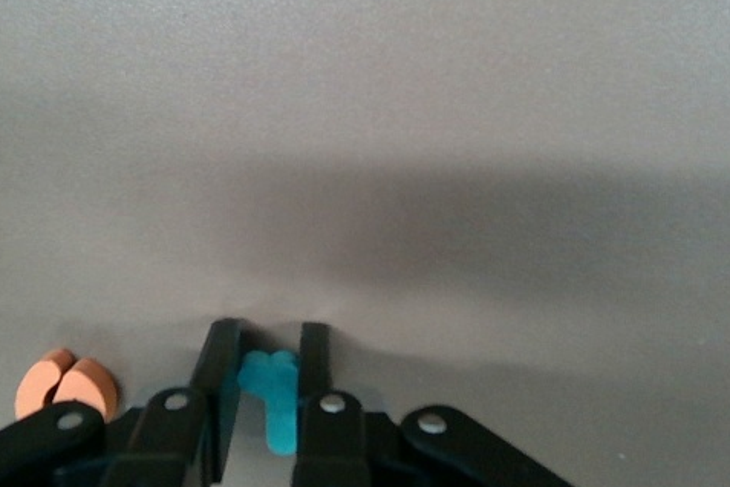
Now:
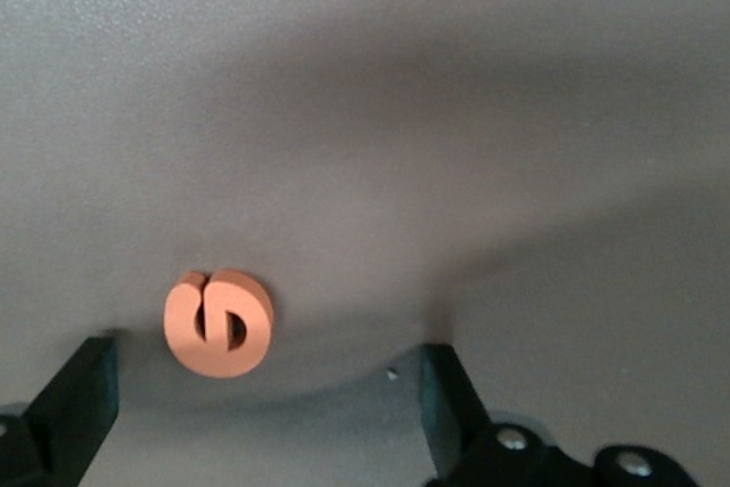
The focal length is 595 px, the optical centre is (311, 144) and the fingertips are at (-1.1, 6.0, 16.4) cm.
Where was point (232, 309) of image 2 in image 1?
[79, 398]
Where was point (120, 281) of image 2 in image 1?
[1, 332]
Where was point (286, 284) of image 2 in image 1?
[134, 387]
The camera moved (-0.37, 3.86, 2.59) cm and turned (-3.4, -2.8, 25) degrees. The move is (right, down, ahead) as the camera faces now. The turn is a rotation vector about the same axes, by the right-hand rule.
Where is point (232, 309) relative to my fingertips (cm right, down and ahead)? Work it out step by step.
Match in image 1: (79, 398)
Lens distortion: small
Corrected for the turn = (79, 398) rotated by (3.4, 2.8, -25) degrees = (232, 420)
Shift in y = 420 - 309 = 111 px
Pixels from centre = 420 - 144 = 276 px
Depth = (focal length * move down - pixels from centre * move ahead) / shift = (595 * 3.86 - 276 * 2.59) / 111 = (2296.7 - 714.84) / 111 = 1581.86 / 111 = 14.3 cm
Right of the camera = (x - centre x) * depth / focal length = (232 - 311) * 14.3 / 595 = -1.9 cm
Down from the camera = (y - centre y) * depth / focal length = (309 - 144) * 14.3 / 595 = 4.0 cm
Offset = (right, down, depth) - fingertips = (-1.9, 4.0, 14.3) - (-1.1, 6.0, 16.4) = (-0.8, -2.0, -2.1) cm
Between the fingers? no
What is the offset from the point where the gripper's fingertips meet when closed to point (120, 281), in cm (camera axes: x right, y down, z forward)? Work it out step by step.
Match in image 1: (1, 332)
Lens distortion: small
Corrected for the turn = (1, 332) rotated by (3.4, 2.8, -25) degrees = (138, 393)
Shift in y = 393 - 281 = 112 px
Pixels from centre = 393 - 144 = 249 px
Depth = (focal length * move down - pixels from centre * move ahead) / shift = (595 * 3.86 - 249 * 2.59) / 112 = (2296.7 - 644.91) / 112 = 1651.79 / 112 = 14.7 cm
Right of the camera = (x - centre x) * depth / focal length = (120 - 311) * 14.7 / 595 = -4.7 cm
Down from the camera = (y - centre y) * depth / focal length = (281 - 144) * 14.7 / 595 = 3.4 cm
Offset = (right, down, depth) - fingertips = (-4.7, 3.4, 14.7) - (-1.1, 6.0, 16.4) = (-3.6, -2.6, -1.7) cm
Between the fingers? no
